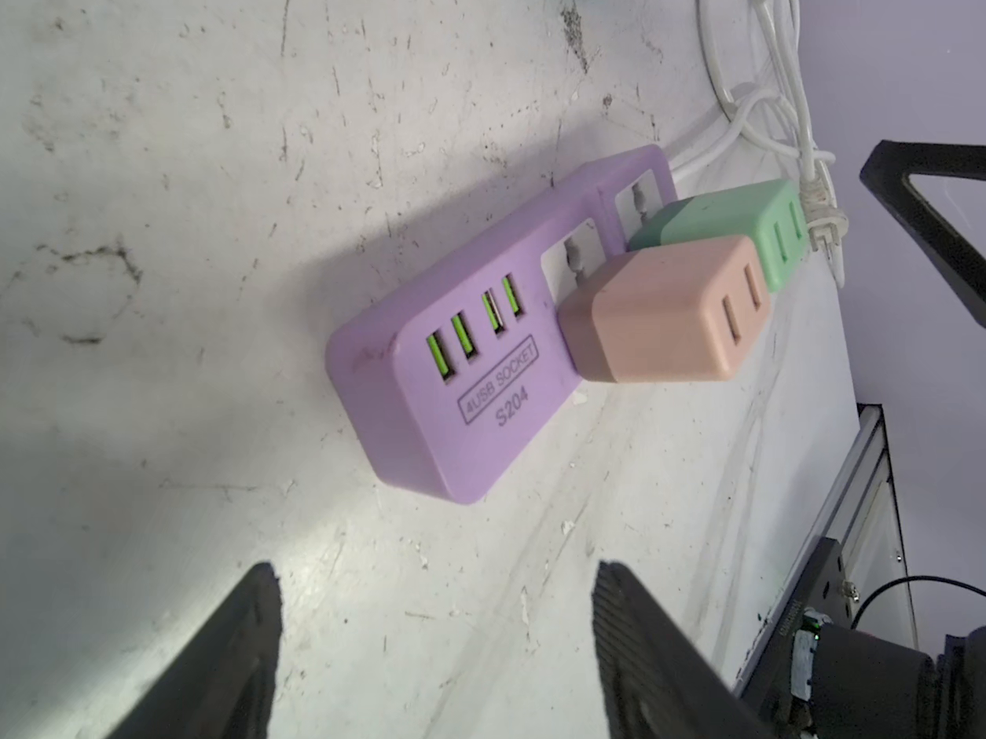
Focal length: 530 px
Operator: If a sideways scanning beam hits the purple power strip after the green plug, is it travelling toward the right or left?
Robot: Left.
Operator: A person stands across from the camera looking straight at it. To that person, is the green plug on the left or right side of the purple power strip?
Robot: Left.
Operator: Suppose the image is a map with north at the bottom. Is the green plug north of the purple power strip?
Robot: No.
Operator: Measuring in pixels up from the bottom edge of the photo, is the purple power strip at a lesser height than the green plug?
Robot: Yes.
